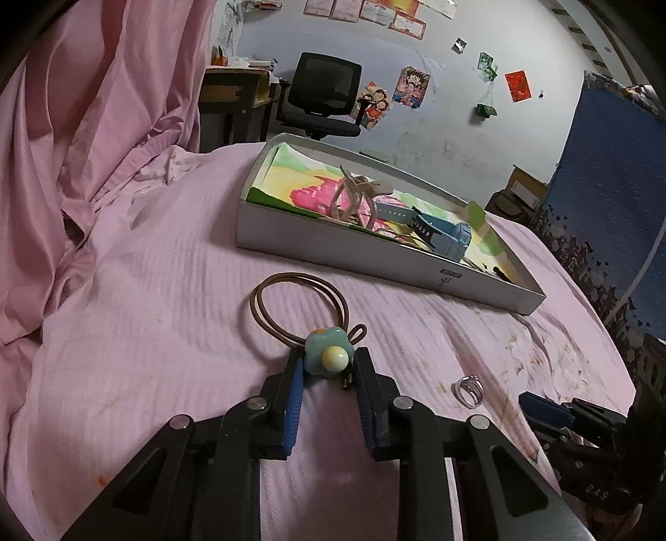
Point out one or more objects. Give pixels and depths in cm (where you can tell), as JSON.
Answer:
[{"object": "silver ring", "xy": [468, 389]}, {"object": "grey box", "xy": [354, 254], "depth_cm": 17.0}, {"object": "office chair", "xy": [325, 96], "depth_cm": 138.4}, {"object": "teal flower charm", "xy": [333, 359], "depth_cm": 10.0}]

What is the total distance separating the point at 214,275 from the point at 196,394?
2.91 inches

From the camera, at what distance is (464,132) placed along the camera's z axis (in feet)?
5.777

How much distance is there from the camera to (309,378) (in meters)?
0.108

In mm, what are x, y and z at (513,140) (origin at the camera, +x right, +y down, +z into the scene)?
(1886, -1515, 1759)

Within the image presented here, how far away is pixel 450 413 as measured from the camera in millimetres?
107

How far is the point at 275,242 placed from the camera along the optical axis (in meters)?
0.162

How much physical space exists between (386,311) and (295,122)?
1473 mm

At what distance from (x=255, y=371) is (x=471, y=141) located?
8.567ft

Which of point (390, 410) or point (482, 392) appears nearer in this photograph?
point (390, 410)

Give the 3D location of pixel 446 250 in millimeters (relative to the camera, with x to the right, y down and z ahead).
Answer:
(115, -38, 232)

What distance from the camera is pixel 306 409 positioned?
96mm

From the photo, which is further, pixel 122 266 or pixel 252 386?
pixel 122 266

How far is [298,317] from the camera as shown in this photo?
0.134m

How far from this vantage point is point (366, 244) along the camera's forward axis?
0.538 feet

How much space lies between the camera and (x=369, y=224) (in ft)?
0.663

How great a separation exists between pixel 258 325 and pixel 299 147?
303 mm

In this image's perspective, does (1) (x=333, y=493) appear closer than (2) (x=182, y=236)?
Yes
